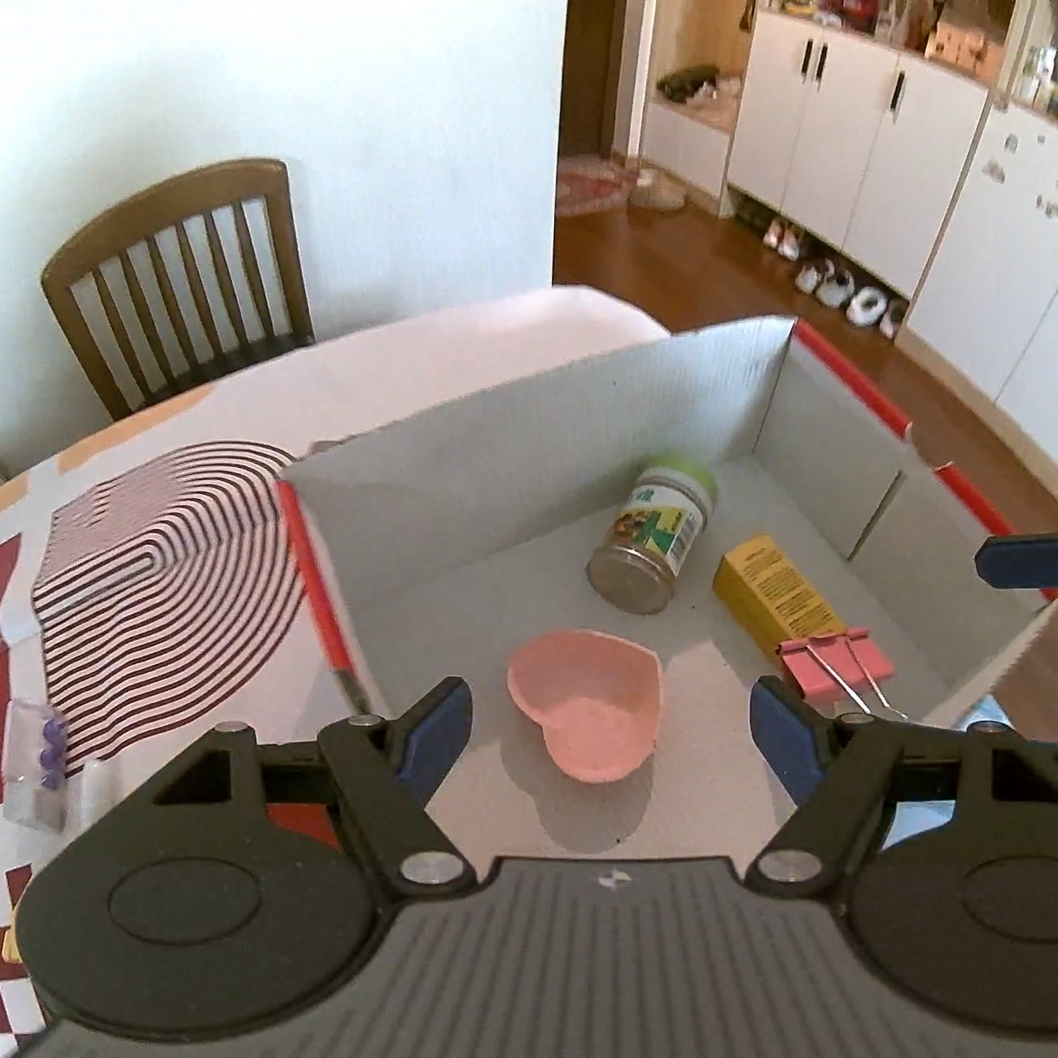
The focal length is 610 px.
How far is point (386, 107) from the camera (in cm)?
79.9
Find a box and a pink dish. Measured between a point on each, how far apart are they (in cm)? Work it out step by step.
Box: at (453, 526), depth ≈ 30.3 cm
Pink dish: at (593, 688), depth ≈ 29.3 cm
Offset in the image plane ≈ 10.7 cm
Depth offset = 30.3 - 29.3 = 1.0 cm
Distance = √(offset in the image plane² + depth offset²) = √(10.7² + 1.0²) = 10.7 cm
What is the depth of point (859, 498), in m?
0.329
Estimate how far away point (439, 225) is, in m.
1.046
